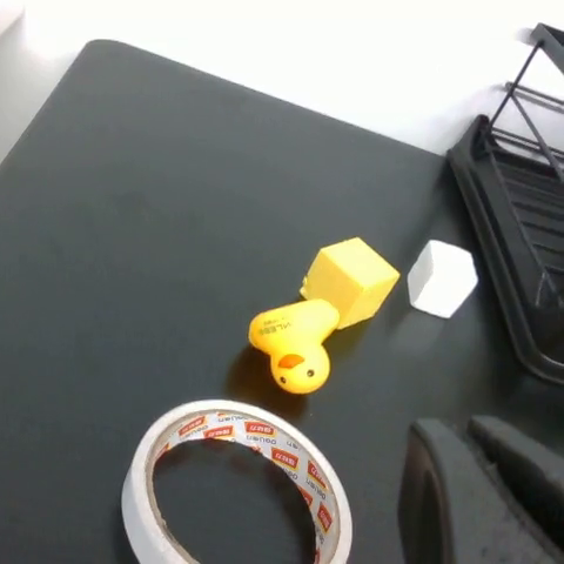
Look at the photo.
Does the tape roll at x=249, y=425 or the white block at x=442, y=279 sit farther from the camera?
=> the white block
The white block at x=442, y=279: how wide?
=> about 42mm
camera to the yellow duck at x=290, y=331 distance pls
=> about 364mm
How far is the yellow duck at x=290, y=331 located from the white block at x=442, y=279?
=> about 146mm
